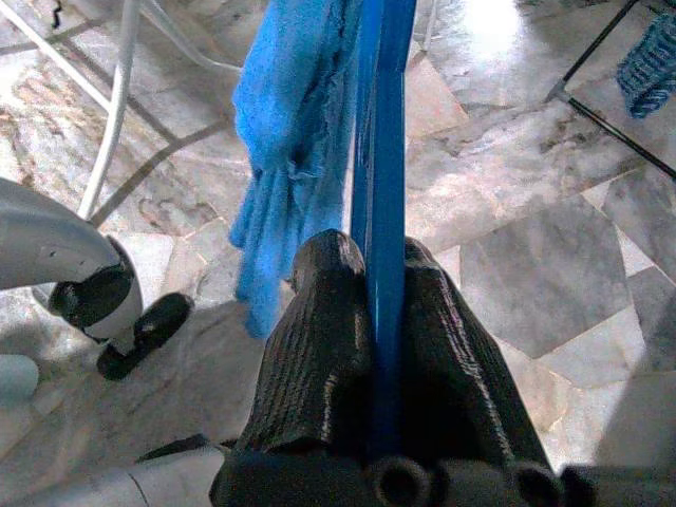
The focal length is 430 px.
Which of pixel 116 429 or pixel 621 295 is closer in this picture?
pixel 116 429

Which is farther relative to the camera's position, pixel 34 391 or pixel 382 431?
pixel 34 391

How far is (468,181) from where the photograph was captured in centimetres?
98.3

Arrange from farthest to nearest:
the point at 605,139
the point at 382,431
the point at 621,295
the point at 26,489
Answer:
the point at 605,139, the point at 621,295, the point at 26,489, the point at 382,431

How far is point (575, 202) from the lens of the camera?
1.008 m

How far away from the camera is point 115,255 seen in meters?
0.481

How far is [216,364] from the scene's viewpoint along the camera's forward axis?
0.757m

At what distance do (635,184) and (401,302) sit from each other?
1235mm

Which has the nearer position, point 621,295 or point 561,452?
point 561,452

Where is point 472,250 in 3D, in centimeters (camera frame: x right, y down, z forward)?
(29.0, -0.2, 92.4)

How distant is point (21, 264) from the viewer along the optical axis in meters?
0.363

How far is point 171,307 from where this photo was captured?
0.743 metres

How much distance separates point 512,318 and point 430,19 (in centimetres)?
79.1

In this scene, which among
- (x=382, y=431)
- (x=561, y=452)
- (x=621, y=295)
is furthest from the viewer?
(x=621, y=295)

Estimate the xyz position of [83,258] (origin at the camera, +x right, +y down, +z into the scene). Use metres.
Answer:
(-0.258, 0.007, 0.429)

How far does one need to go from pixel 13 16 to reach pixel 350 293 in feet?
3.800

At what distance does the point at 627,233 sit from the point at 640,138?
29.4cm

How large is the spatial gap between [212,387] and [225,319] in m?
0.120

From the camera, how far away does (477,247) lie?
0.929 m

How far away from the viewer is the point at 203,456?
35.2cm

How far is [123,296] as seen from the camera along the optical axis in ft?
1.610

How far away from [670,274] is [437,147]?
0.602 metres

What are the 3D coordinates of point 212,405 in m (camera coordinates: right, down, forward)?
(-0.218, 0.265, 0.734)
